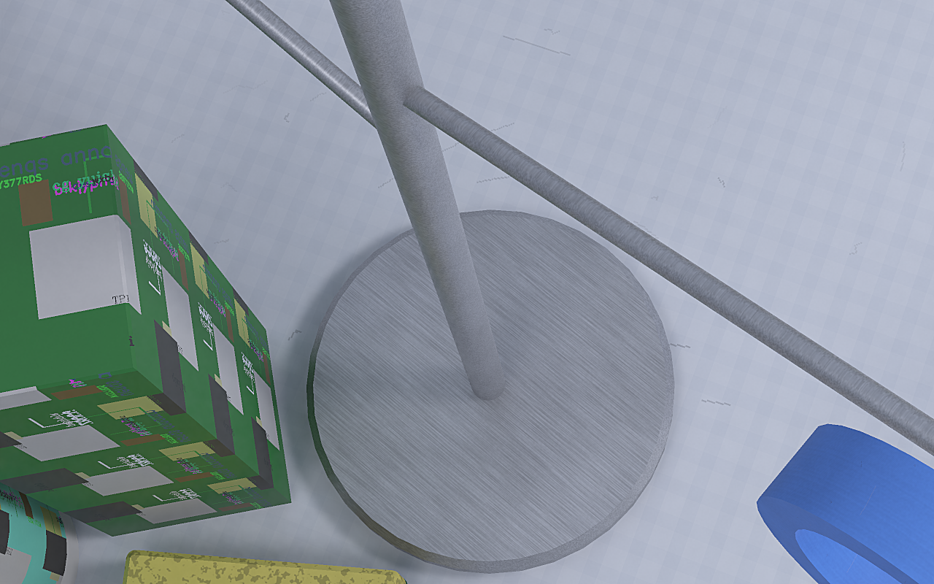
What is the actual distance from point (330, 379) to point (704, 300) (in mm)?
338

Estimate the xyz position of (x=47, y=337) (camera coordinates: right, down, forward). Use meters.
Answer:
(-0.105, 0.011, 0.439)

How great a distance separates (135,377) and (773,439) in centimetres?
27.6

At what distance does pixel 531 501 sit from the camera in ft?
2.04

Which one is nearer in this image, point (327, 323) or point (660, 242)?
point (660, 242)

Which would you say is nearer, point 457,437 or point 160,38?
point 457,437

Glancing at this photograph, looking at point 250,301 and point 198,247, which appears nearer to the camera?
point 198,247

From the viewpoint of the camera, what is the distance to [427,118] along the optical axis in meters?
0.35

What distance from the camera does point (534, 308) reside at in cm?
64.1

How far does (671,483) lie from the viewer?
633mm

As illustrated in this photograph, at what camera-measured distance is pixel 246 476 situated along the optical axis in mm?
582

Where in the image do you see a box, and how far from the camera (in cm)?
(124, 350), 43.6 cm

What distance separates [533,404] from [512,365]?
0.02 metres

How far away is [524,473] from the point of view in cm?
62.5

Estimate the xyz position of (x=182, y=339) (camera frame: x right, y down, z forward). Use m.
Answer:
(-0.081, 0.013, 0.498)

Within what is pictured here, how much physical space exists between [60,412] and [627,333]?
24.0cm

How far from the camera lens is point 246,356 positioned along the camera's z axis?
603 mm

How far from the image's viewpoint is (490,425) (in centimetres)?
63.0
